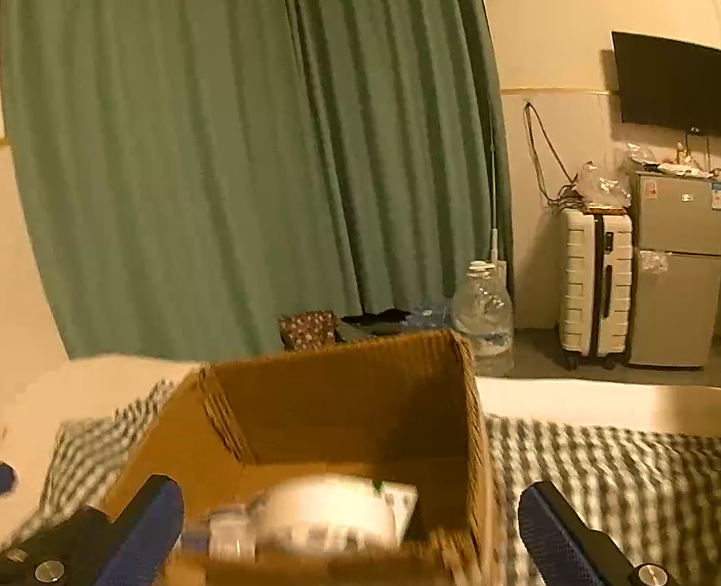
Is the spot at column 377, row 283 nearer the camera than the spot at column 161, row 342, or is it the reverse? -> The spot at column 161, row 342 is closer.
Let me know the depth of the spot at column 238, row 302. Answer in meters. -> Close to 1.43 meters.
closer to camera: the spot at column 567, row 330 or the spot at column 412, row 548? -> The spot at column 412, row 548, it seems.
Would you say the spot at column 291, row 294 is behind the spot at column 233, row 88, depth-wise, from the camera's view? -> yes
